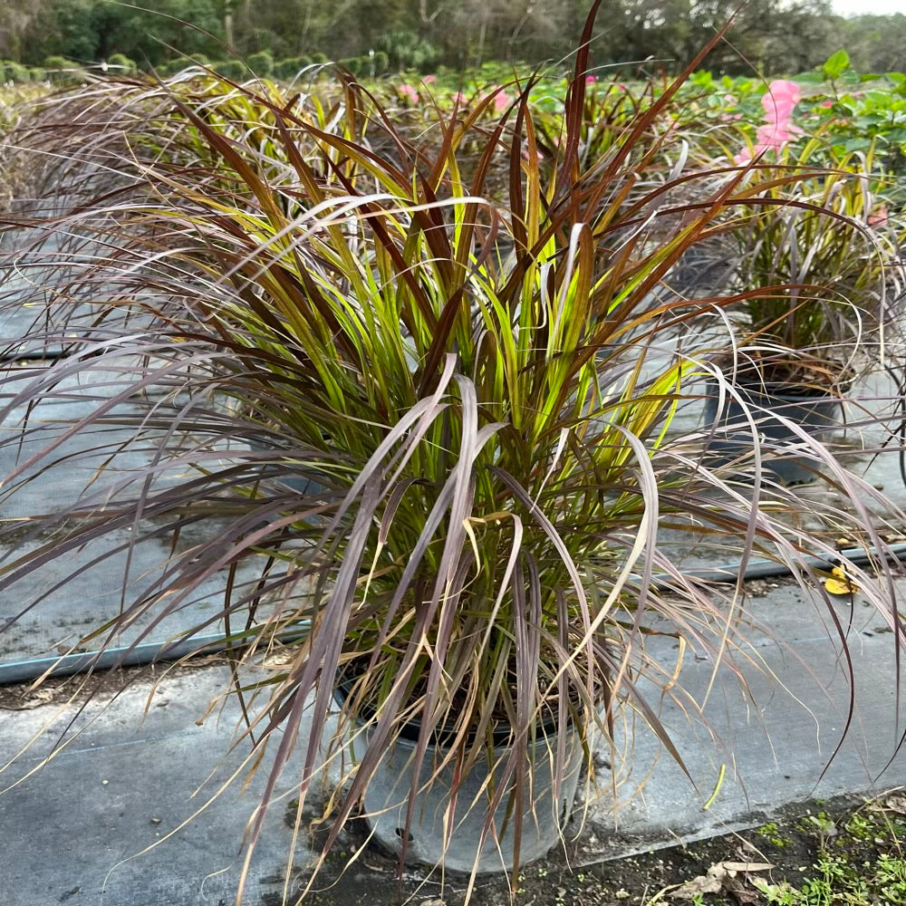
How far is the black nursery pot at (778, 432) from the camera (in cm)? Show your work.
Edges: (703, 411), (838, 411)
Real span ~ 35.6 cm
Apparent span = 838 - 703 = 135 px
Focal length ~ 830 px
Distance = focal length * real span / apparent span = 830 * 35.6 / 135 = 218.9 cm
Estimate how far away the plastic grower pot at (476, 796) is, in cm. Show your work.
Edges: (361, 806), (575, 796)
Real span ~ 26.6 cm
Apparent span = sqrt((575 - 361)**2 + (806 - 796)**2) = 214 px
Distance = focal length * real span / apparent span = 830 * 26.6 / 214 = 103.2 cm
